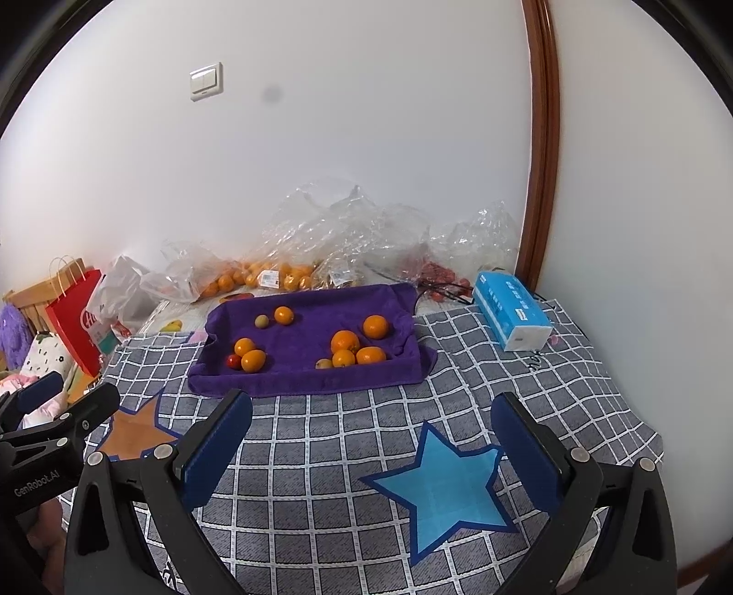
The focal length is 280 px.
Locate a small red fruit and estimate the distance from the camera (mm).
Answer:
(233, 361), 386 mm

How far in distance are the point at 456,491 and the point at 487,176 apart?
64.3 centimetres

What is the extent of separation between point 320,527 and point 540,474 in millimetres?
247

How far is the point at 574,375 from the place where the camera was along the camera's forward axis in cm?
35.3

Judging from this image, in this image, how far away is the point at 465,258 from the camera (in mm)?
588

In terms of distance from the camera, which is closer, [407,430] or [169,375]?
[407,430]

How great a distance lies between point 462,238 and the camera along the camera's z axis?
1.945ft

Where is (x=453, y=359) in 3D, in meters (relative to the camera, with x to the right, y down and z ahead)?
(0.123, 0.070, 0.407)

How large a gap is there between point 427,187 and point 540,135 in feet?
1.060

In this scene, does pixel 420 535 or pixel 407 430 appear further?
pixel 407 430

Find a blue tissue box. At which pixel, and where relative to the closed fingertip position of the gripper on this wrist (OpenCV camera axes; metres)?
(511, 316), offset (0.214, -0.031, 0.270)

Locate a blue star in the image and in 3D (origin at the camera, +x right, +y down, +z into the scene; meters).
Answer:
[440, 490], at (0.072, 0.187, 0.248)

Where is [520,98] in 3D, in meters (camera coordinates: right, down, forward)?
(0.357, -0.515, 0.459)

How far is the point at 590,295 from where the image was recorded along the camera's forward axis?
0.471 m

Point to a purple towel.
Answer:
[302, 370]

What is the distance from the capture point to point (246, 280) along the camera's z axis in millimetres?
608

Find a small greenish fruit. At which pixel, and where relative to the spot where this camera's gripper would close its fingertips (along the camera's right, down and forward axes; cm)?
(261,321), offset (-19.7, -2.1, 34.5)

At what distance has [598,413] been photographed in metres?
0.288

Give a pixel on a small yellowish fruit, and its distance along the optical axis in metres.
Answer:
(324, 363), 0.379 metres

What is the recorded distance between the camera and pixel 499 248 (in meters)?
0.566

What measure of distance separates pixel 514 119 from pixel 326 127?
444mm

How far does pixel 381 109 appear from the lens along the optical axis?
491 millimetres
